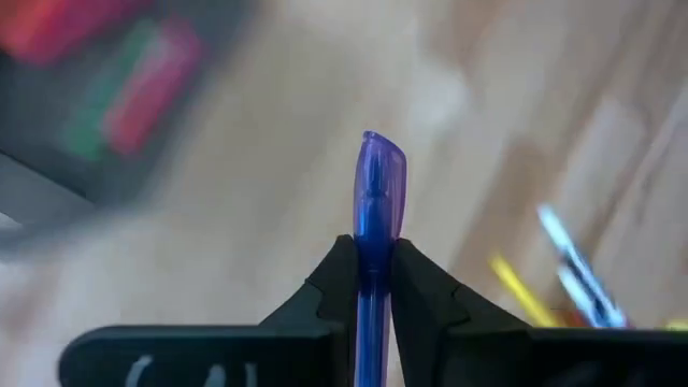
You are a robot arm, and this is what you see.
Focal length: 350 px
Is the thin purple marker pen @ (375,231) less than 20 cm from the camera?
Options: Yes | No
Yes
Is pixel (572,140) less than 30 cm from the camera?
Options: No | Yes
Yes
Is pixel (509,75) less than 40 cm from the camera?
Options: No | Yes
Yes
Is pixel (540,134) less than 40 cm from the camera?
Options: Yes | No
Yes
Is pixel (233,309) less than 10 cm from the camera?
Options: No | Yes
No
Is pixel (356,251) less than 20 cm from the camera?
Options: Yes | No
Yes
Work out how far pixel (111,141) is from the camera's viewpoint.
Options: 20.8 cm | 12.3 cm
20.8 cm
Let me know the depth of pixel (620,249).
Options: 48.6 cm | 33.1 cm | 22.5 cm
22.5 cm
